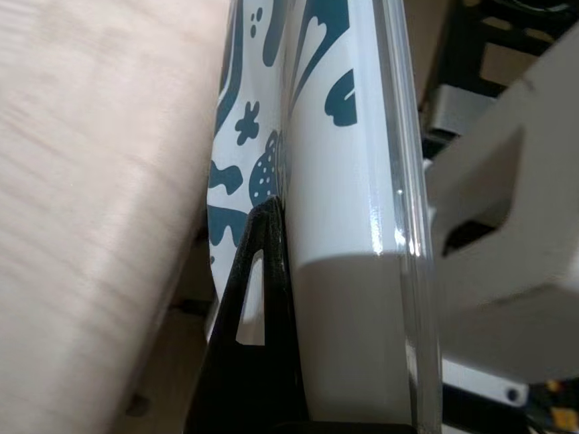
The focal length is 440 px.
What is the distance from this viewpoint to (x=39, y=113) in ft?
0.794

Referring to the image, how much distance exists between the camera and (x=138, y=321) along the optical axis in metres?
0.231

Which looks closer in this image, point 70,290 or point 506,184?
point 70,290

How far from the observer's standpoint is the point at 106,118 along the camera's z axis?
24.8 centimetres

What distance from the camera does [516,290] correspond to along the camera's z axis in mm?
200

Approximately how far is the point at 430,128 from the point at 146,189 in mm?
302

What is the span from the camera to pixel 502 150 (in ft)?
0.895

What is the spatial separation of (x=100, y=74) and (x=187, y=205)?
0.096 m

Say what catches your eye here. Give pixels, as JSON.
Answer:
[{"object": "bag", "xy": [330, 149]}]

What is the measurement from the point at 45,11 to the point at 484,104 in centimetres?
39.5

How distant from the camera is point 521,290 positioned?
0.196 meters

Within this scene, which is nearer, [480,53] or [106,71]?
[106,71]

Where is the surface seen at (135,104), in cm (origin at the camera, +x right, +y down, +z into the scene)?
(-9.2, -6.7, 25.4)

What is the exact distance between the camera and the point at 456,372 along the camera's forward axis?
37.3 centimetres

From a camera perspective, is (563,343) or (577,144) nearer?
(577,144)

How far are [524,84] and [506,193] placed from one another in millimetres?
78

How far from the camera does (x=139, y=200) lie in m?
0.239

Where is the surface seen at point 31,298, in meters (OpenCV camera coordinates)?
(-0.134, 0.042, 0.212)
